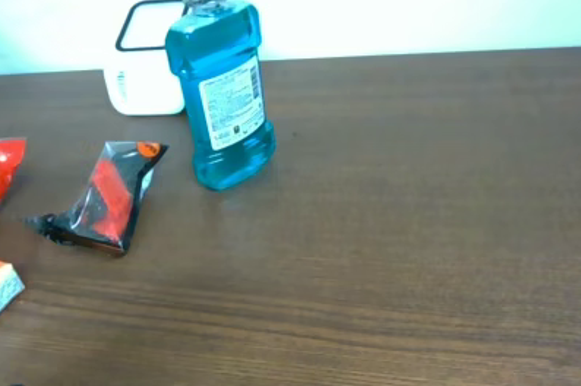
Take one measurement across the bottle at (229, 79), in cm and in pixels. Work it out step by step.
Real span: about 6.3 cm
Edges: (181, 86), (259, 75)
Span in the image = sqrt((259 - 181)^2 + (86 - 75)^2) = 79 px
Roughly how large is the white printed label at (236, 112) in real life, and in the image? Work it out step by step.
Real span: about 5.4 cm
Edges: (227, 72), (242, 137)
Span in the image = sqrt((242 - 227)^2 + (137 - 72)^2) = 67 px
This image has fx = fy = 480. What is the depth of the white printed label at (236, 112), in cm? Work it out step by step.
Depth = focal length * real span / span in the image = 480 * 5.4 / 67 = 38.7 cm
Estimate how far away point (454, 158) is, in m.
0.40
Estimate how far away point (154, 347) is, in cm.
29.1
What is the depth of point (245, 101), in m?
0.37
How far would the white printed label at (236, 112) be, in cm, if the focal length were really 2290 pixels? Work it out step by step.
Depth = focal length * real span / span in the image = 2290 * 5.4 / 67 = 184.6 cm
